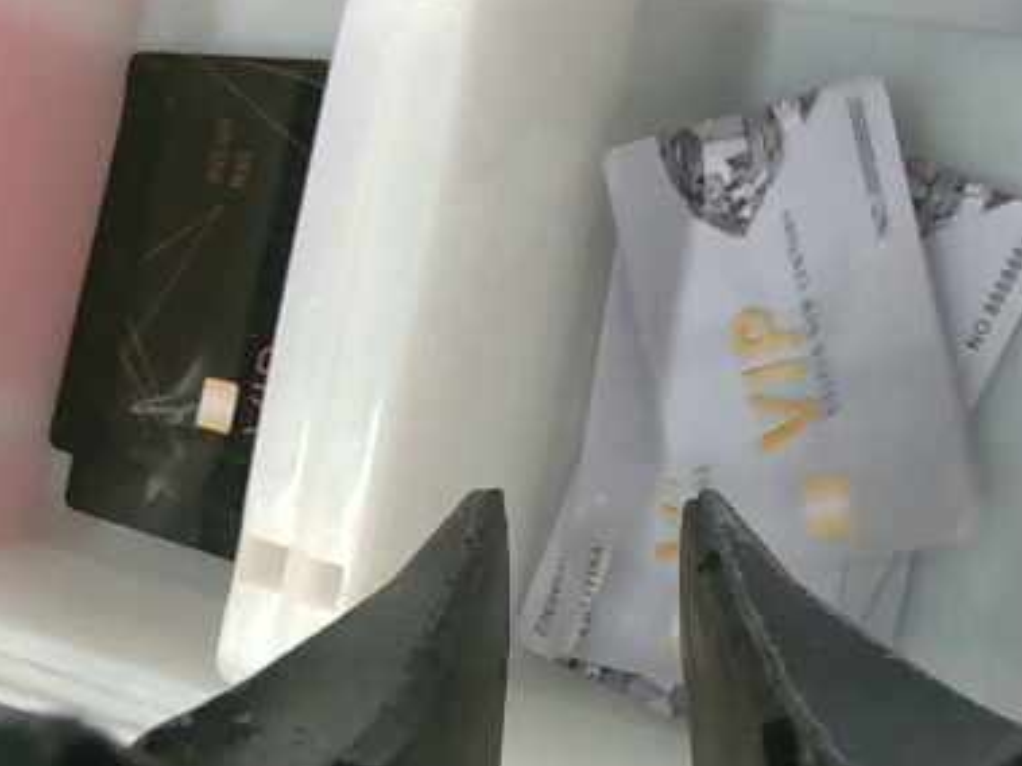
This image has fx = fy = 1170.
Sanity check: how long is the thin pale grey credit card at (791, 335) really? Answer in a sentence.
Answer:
The longest side of the thin pale grey credit card at (791, 335) is approximately 3.4 in.
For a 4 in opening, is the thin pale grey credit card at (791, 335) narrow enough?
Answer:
Yep.
